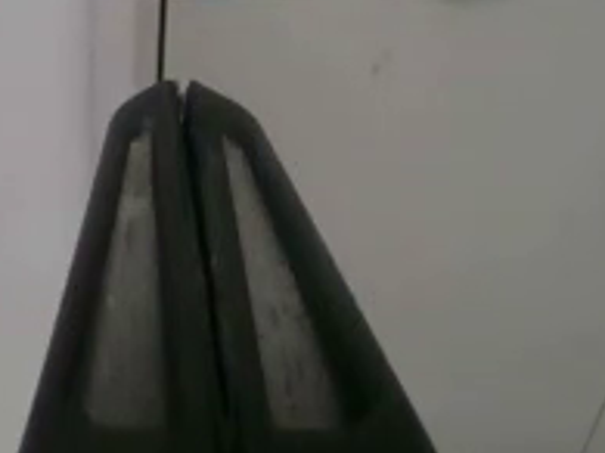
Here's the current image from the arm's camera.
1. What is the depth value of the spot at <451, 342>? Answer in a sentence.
The spot at <451, 342> sits about 0.582 m away.
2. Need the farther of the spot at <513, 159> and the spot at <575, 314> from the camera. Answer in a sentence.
The spot at <575, 314> is more distant.
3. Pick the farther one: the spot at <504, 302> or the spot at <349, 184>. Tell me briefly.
Probably the spot at <504, 302>.
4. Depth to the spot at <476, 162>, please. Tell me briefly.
Around 0.496 m.
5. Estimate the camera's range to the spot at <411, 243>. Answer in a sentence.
It's roughly 0.521 m from the lens.
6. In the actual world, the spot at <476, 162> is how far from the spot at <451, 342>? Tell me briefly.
Just about 0.126 m.
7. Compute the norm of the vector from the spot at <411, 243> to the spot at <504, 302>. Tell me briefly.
Estimated: 0.078 m.
